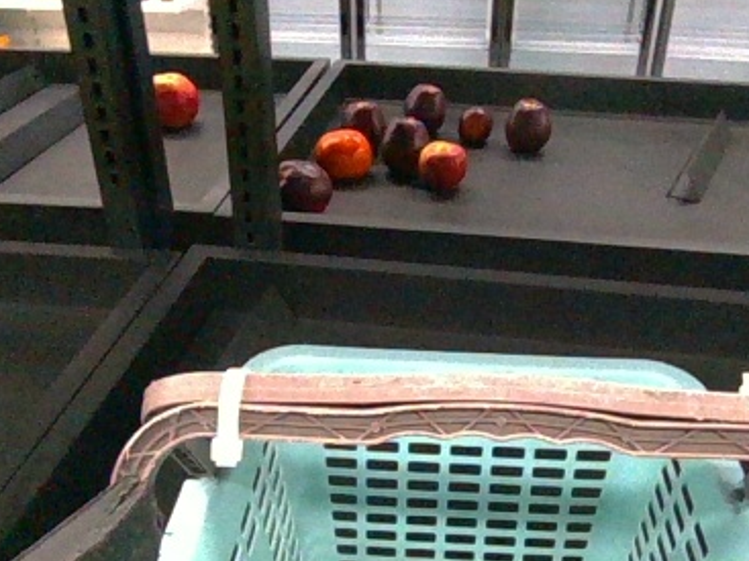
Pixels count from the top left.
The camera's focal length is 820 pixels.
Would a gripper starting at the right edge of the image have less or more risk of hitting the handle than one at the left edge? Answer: More.
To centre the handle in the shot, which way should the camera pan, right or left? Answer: Right.
